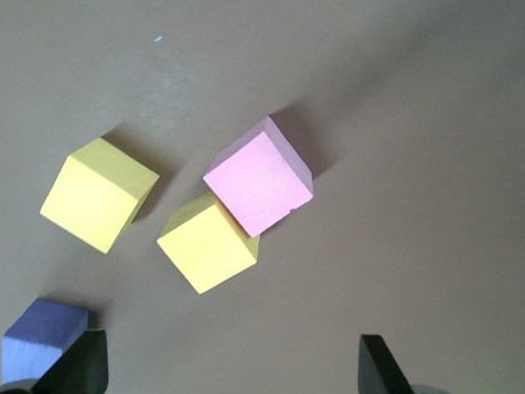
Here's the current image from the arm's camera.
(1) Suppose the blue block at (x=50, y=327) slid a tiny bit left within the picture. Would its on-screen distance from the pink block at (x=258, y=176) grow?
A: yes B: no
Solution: A: yes
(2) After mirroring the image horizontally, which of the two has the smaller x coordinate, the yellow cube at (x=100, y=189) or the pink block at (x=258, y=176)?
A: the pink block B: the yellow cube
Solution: A: the pink block
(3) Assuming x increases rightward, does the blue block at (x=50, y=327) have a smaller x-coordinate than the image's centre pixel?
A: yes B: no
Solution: A: yes
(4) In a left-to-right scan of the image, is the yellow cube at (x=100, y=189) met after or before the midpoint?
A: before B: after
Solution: A: before
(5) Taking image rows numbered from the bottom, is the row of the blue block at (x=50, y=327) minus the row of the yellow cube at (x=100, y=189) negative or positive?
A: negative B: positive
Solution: A: negative
